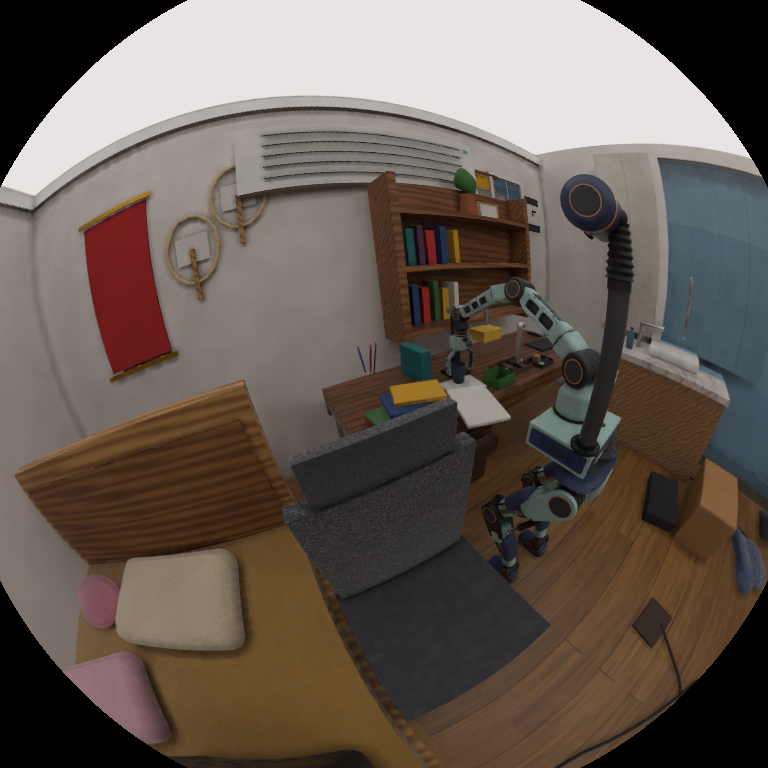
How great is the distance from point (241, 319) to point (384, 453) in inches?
49.58

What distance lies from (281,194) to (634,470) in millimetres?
3080

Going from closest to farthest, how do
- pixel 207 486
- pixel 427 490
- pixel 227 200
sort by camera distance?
pixel 427 490, pixel 207 486, pixel 227 200

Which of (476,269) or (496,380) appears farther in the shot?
(476,269)

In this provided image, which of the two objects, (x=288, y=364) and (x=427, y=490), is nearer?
(x=427, y=490)

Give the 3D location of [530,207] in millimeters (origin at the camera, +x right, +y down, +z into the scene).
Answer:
(1501, -1809, 1936)

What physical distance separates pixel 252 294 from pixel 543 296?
2.867m

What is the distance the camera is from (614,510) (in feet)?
3.511

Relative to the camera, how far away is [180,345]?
1.176m

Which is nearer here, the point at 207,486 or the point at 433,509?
the point at 433,509

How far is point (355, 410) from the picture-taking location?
1.180 m

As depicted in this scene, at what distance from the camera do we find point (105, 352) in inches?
36.01

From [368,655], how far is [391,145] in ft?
7.998

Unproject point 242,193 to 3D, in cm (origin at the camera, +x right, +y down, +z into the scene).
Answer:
(-74.8, -100.7, 97.0)

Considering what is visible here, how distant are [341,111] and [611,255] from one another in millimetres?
1822

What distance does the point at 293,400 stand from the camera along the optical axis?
1.633 meters

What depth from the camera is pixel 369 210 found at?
4.574 feet

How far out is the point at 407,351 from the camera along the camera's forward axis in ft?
4.444

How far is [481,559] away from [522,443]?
4.506ft

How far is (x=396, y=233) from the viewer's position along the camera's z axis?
1.190 metres

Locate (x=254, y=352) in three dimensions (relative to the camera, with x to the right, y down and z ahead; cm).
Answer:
(-77.1, -18.8, 141.2)

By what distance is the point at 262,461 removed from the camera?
2.695 ft

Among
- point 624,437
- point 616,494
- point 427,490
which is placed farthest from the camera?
point 624,437
